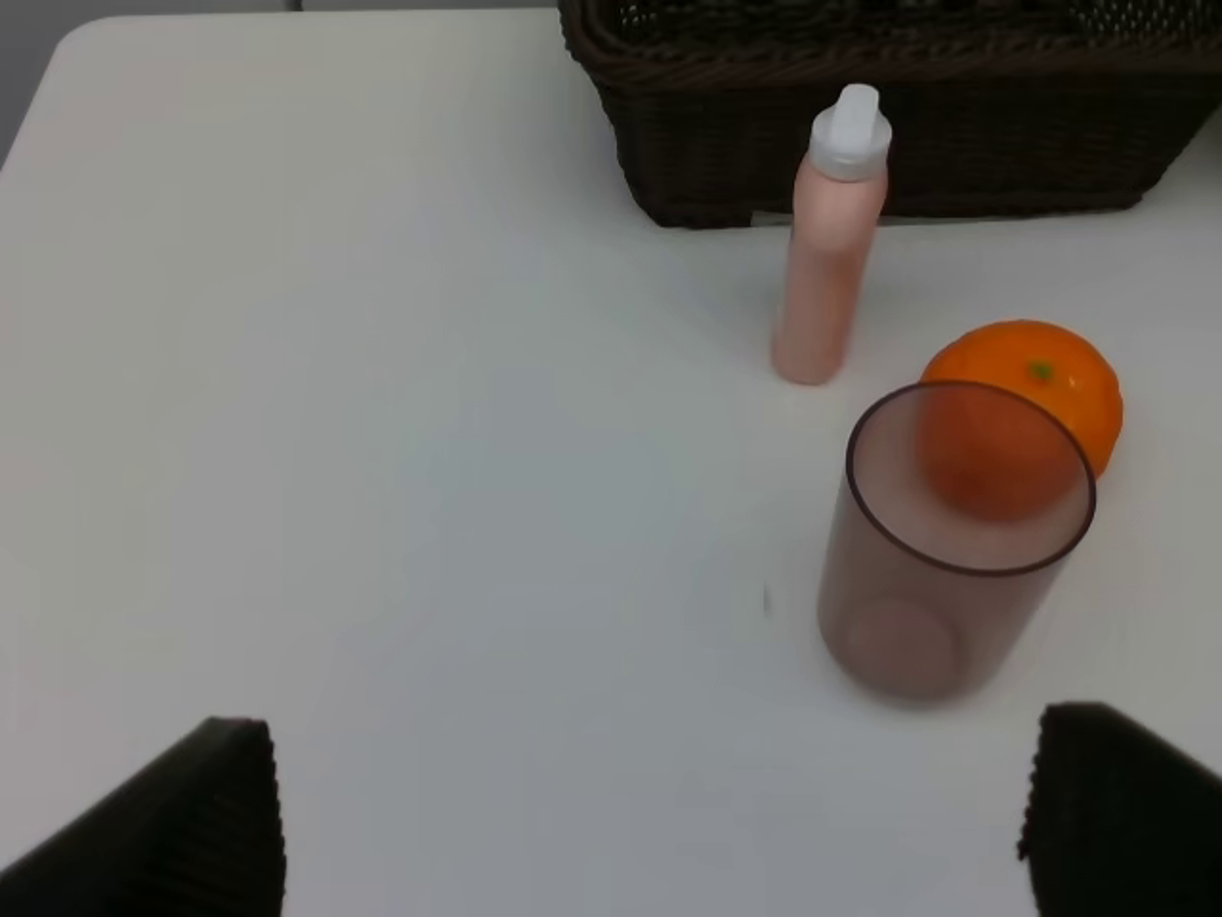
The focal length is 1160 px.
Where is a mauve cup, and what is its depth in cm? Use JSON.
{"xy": [930, 591], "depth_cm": 32.8}
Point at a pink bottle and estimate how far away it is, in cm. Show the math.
Pixel: (842, 176)
Endpoints: (793, 226), (871, 242)
Size in pixels = sqrt((871 - 793)^2 + (242 - 226)^2) = 80 px
Physical size: about 3.0 cm
Depth = focal length * physical size / size in pixels = 1160 * 3.0 / 80 = 43.5 cm
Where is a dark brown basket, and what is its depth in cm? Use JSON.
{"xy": [1028, 106], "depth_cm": 47.6}
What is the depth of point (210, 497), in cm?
45.3
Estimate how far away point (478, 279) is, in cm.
52.1
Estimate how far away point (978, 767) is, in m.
0.390
